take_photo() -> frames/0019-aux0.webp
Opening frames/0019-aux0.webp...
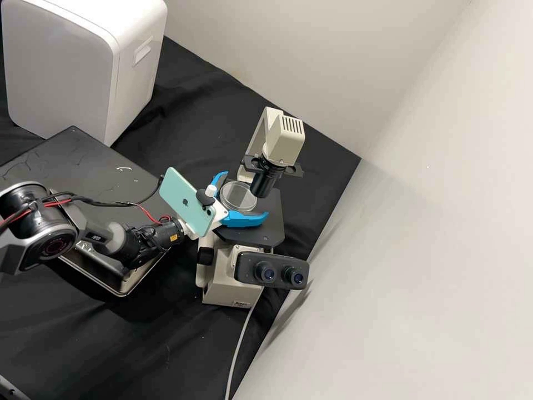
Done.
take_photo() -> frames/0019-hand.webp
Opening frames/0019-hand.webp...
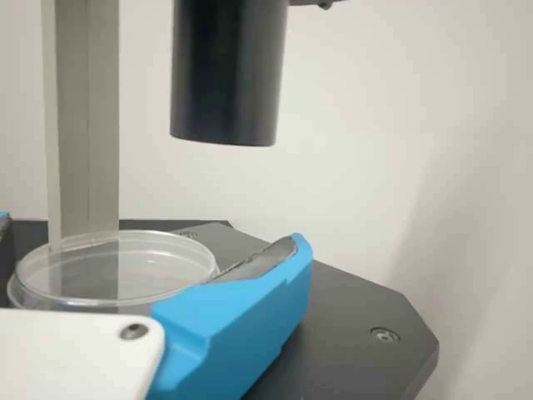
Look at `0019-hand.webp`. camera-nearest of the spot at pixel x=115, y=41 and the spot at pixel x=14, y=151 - The spot at pixel x=115, y=41.
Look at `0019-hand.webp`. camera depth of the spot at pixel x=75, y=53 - 0.219 m.
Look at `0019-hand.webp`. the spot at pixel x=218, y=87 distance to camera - 0.122 m.
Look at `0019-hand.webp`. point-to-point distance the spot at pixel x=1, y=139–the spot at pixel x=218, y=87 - 0.950 m.
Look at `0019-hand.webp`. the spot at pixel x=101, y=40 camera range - 0.226 m.
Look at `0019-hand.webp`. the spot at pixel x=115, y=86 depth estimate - 0.240 m.
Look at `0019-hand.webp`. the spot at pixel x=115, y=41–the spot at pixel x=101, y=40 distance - 0.009 m.
